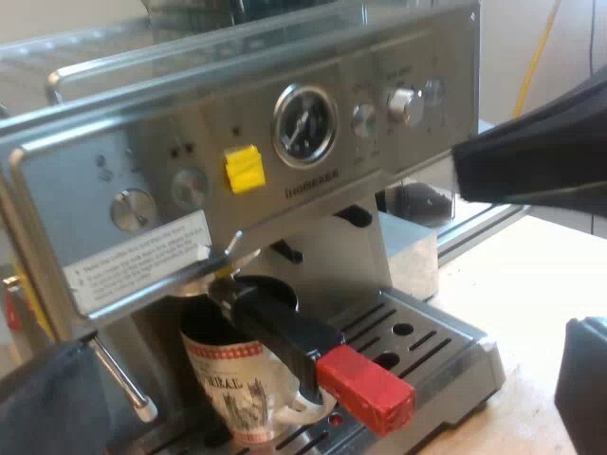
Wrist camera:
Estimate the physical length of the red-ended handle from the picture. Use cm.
4.9 centimetres
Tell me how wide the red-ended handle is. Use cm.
2.4 centimetres
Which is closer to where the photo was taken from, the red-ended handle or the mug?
The red-ended handle
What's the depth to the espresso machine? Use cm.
26.8 centimetres
